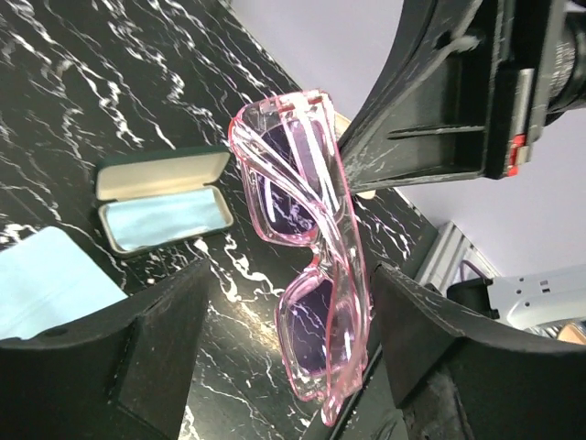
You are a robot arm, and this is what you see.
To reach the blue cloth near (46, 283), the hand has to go left.
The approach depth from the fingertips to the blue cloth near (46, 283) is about 10.4 centimeters.
